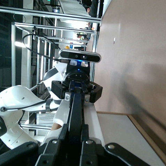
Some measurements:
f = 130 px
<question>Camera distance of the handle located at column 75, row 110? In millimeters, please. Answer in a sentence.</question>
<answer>Measured from the camera, the handle located at column 75, row 110 is 172 millimeters away.</answer>
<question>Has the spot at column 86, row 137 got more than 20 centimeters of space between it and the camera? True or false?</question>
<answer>False</answer>
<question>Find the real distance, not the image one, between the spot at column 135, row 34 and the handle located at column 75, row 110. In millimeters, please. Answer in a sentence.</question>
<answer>The real-world distance between the spot at column 135, row 34 and the handle located at column 75, row 110 is approximately 333 millimeters.</answer>
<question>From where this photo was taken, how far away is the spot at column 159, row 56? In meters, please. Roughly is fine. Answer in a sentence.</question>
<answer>The camera sees the spot at column 159, row 56 at a depth of 0.26 meters.</answer>
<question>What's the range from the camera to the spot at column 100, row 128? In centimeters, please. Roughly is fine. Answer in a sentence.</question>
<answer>The distance from the camera to the spot at column 100, row 128 is 19 centimeters.</answer>
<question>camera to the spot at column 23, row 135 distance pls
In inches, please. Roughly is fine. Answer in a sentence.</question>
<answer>Relative to the camera, the spot at column 23, row 135 sits at a depth of 26 inches.</answer>
